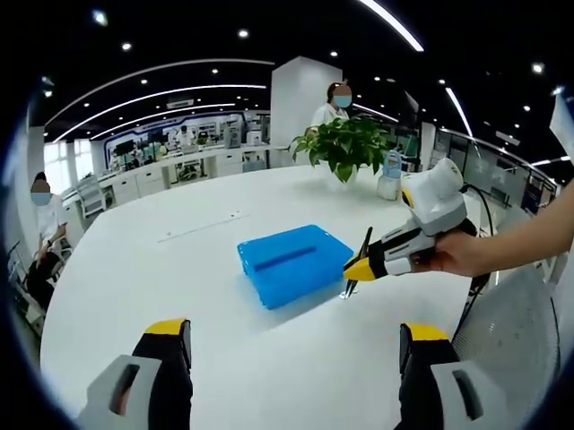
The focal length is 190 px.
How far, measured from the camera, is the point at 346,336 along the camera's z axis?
0.734ft

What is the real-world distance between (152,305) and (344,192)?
2.458 feet

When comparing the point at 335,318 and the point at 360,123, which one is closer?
the point at 335,318

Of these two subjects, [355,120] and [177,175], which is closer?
[355,120]

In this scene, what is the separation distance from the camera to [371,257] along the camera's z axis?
22.8 centimetres

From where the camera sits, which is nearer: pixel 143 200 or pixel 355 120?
pixel 355 120

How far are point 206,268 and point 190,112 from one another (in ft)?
19.347

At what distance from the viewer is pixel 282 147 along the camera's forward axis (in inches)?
113.92

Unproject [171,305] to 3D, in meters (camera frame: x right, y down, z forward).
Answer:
(-0.208, 0.124, 0.246)

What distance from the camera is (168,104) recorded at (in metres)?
3.301

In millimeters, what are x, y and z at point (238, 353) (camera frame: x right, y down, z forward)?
(-75, 156, 196)

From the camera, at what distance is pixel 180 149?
387.3cm

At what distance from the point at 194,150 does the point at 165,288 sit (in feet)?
14.510

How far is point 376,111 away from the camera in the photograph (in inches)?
163.32

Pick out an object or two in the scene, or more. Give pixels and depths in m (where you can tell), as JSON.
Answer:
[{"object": "container", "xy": [292, 261], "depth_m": 0.361}, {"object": "tweezers", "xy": [369, 236]}, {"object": "person", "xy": [336, 104]}]

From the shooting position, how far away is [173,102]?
11.060ft

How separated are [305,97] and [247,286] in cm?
306.7

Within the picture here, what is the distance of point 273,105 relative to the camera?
2961 mm
